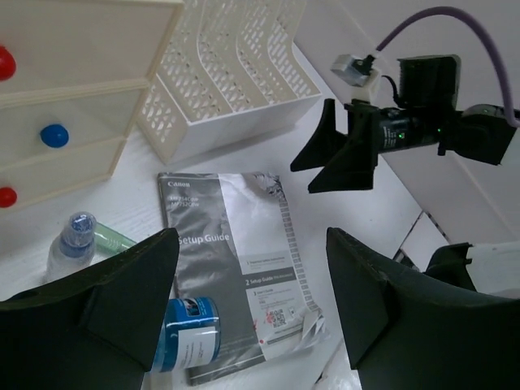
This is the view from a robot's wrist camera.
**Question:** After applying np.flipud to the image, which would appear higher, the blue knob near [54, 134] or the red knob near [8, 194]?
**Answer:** The red knob.

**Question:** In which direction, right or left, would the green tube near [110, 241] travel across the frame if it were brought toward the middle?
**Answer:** Right.

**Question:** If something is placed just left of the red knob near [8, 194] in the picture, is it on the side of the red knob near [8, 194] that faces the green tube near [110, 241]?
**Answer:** No.

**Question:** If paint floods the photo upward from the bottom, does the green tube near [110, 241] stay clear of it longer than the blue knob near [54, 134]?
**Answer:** No.

